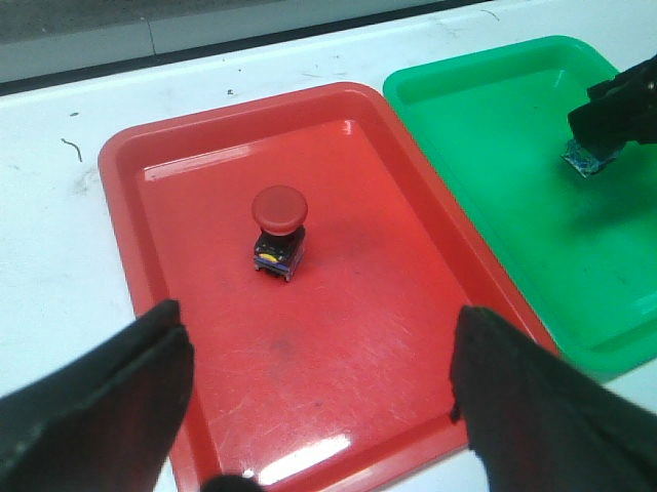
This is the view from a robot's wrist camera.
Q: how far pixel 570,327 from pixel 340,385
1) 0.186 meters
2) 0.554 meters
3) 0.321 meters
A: 1
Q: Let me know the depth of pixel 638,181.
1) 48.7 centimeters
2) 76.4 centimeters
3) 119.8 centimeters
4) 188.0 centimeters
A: 1
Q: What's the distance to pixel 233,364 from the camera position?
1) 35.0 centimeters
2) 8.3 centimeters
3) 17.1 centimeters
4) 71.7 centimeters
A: 1
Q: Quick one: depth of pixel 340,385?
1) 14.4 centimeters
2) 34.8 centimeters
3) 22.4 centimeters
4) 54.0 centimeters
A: 2
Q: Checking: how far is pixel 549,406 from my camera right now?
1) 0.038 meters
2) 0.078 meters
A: 2
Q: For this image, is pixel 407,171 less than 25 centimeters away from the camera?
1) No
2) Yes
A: 1
